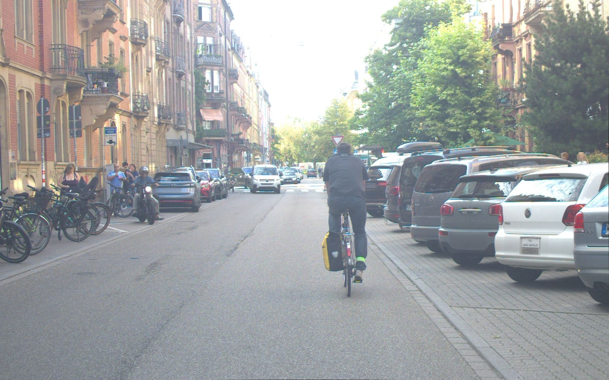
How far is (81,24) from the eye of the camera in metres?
38.3

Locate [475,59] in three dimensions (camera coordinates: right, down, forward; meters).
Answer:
(8.67, -6.29, 54.28)

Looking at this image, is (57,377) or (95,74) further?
(95,74)

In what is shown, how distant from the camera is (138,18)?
5192 centimetres

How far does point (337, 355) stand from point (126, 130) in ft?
115

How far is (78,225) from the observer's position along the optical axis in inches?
878

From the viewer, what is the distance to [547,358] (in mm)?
8560

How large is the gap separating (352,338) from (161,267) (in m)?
7.30

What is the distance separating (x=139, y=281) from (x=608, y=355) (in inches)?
299

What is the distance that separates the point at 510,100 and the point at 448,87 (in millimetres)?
6817

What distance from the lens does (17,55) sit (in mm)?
30263

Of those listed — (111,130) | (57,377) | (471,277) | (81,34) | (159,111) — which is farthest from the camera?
(159,111)

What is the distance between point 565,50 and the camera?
35.4m

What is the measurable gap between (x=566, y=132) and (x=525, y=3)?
2466cm

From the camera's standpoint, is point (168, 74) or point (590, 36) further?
point (168, 74)

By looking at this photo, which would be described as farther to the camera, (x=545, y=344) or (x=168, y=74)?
(x=168, y=74)

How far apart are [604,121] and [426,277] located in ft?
69.2

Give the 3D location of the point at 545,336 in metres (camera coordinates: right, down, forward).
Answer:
(2.14, 1.32, 9.60)

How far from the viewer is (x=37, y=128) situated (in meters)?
32.6

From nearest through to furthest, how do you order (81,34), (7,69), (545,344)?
(545,344)
(7,69)
(81,34)

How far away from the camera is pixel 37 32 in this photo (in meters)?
33.3

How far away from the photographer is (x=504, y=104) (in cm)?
5557

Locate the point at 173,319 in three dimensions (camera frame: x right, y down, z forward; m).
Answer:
(-1.30, 1.33, 10.96)
